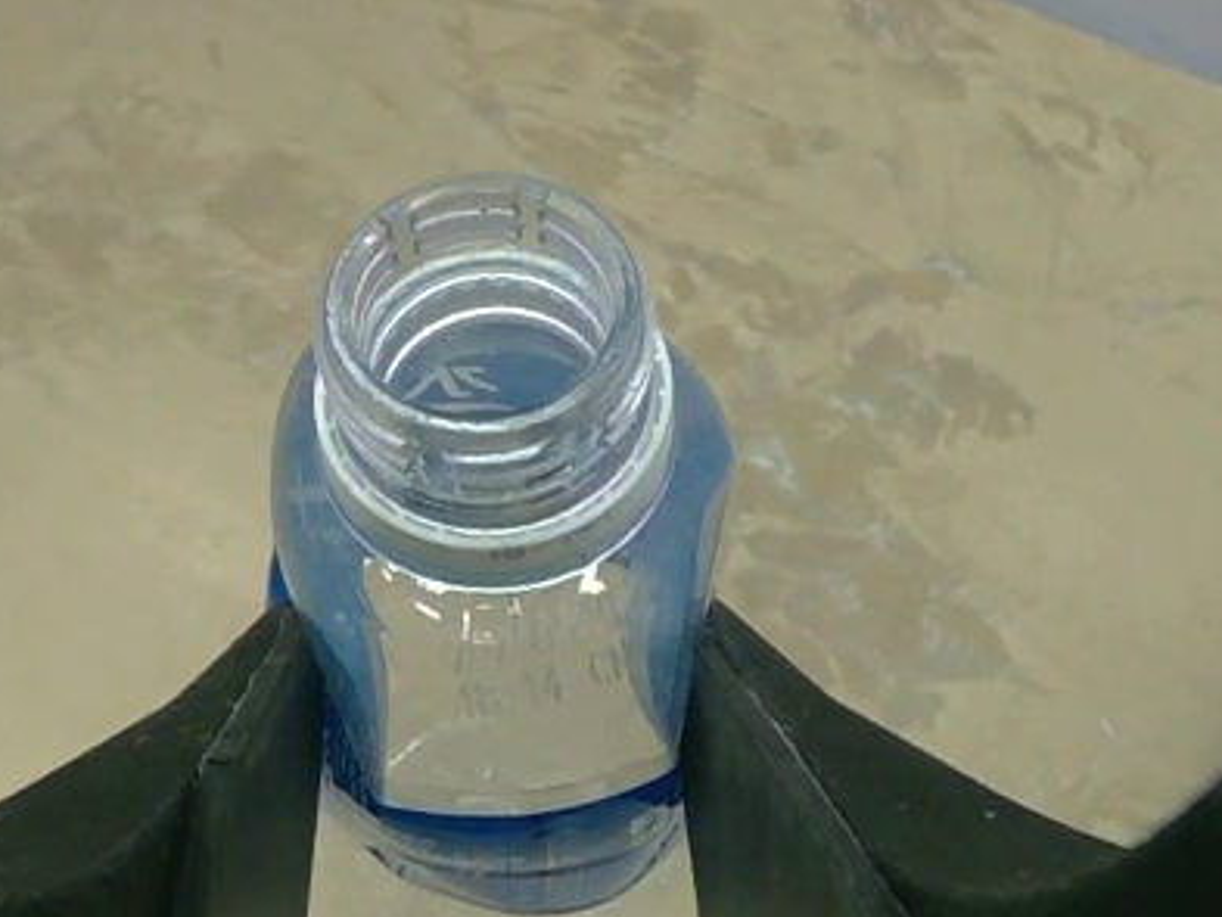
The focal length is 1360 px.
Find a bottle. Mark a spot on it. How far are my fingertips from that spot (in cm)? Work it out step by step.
Where the fingertips would meet: pixel (503, 644), depth ≈ 14.6 cm
Bottle: pixel (495, 436), depth ≈ 10.7 cm
Forward = object depth - fingertip depth = 10.7 - 14.6 = -3.9 cm
Right of the fingertips ≈ 0.0 cm
Down from the fingertips ≈ -2.6 cm
Total distance = √(forward² + right² + down²) = √((-3.9)² + 0.0² + (-2.6)²) = 4.7 cm
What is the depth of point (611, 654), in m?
0.122
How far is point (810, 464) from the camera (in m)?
0.422
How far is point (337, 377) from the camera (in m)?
0.110
